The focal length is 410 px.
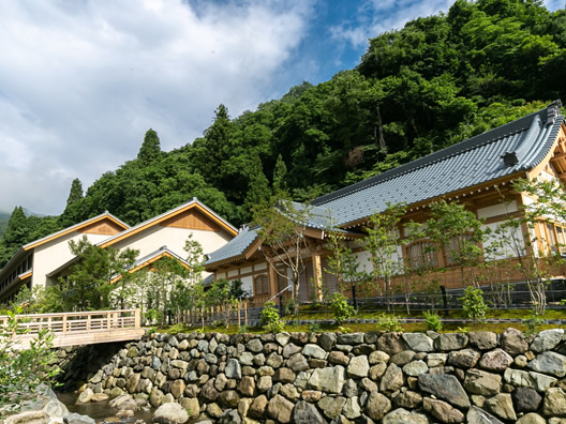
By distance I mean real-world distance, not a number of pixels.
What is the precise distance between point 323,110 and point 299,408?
109ft

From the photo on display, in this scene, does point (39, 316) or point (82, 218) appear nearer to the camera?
point (39, 316)

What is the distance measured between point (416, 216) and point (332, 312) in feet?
14.4

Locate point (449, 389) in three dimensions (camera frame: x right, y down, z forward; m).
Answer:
(2.72, 2.90, 6.71)

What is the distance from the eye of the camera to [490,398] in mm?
6366

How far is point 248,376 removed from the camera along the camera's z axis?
32.9ft

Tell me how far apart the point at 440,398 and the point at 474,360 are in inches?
33.4

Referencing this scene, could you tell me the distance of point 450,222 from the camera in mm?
9442

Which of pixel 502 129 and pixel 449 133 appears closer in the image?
pixel 502 129

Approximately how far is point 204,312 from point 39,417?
6024 millimetres

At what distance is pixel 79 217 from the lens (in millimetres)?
44445

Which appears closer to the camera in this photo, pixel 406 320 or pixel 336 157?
pixel 406 320

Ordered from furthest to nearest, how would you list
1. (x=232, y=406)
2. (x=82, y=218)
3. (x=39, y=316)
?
(x=82, y=218)
(x=39, y=316)
(x=232, y=406)

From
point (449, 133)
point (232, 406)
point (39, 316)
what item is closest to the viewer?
point (232, 406)

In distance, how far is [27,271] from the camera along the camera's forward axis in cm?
2903

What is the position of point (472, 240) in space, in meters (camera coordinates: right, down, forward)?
(4.42, 0.66, 9.63)

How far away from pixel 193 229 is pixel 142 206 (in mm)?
14090

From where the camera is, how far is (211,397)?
10.6 m

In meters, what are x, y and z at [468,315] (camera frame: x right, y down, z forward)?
(3.53, 1.97, 7.82)

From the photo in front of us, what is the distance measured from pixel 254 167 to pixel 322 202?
1838cm

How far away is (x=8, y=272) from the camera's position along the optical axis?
34.4 metres

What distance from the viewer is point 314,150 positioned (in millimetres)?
38374

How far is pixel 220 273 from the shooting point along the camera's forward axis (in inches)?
873
